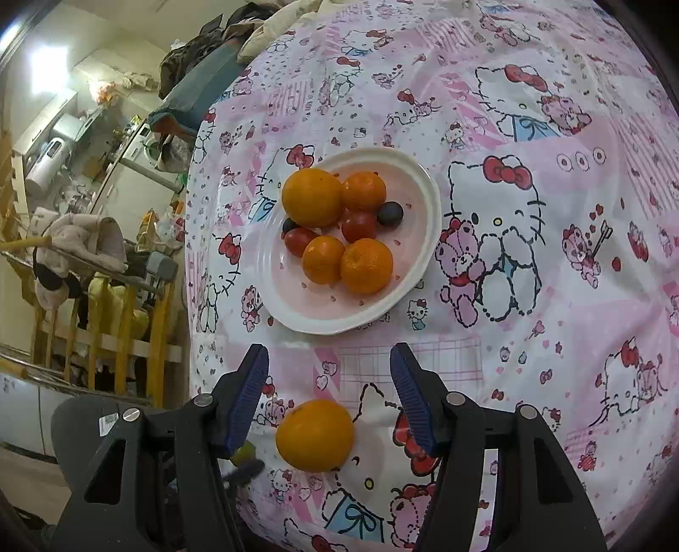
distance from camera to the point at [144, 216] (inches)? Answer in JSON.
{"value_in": 77.5}
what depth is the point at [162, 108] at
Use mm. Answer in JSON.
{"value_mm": 367}
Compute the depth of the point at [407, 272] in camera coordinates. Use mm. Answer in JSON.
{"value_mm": 198}
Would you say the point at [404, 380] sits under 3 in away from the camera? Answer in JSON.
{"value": false}
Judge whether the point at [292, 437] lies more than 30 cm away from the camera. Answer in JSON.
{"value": false}
